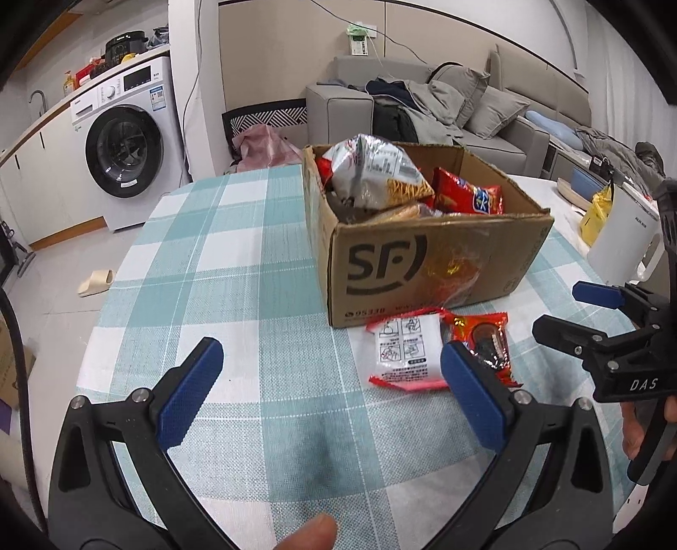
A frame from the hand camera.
Question: Estimate the camera's range to point (304, 119). Measure in millimetres.
Answer: ~1996mm.

Question: Estimate the camera's range to point (378, 289). Measure in millimetres.
Answer: ~224mm.

Question: Estimate the camera's range to point (535, 283). Measure in millimetres.
Answer: ~310mm.

Question: Estimate the camera's range to point (529, 286). Measure in millimetres.
Answer: ~304mm.

Question: Estimate the camera's range to point (376, 383). Measure in millimetres.
Answer: ~208mm.

Question: Estimate the camera's range to point (309, 354). Measure in millimetres.
Answer: ~242mm.

